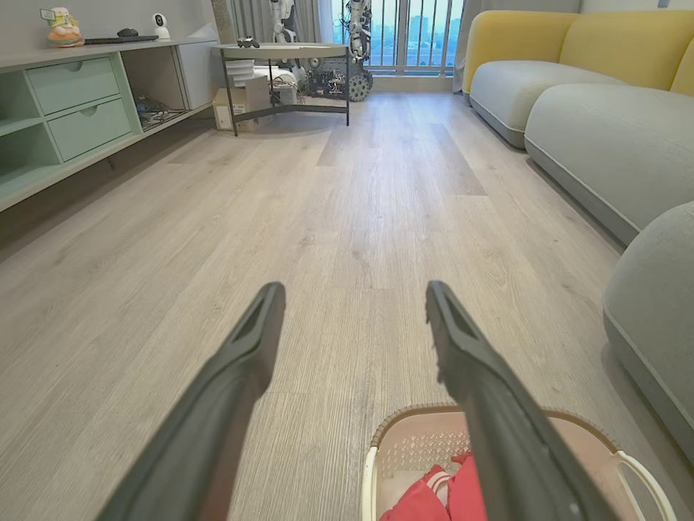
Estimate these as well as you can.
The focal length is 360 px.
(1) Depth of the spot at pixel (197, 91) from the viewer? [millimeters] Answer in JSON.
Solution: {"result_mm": 1989}
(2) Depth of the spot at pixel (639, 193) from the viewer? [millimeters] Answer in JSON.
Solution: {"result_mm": 879}
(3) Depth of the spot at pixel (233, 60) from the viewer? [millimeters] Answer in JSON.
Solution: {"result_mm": 1984}
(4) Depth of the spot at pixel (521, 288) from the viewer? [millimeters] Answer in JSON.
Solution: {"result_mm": 887}
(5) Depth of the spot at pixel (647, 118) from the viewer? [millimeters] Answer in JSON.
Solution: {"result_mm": 949}
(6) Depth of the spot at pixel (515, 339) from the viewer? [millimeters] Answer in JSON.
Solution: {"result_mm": 742}
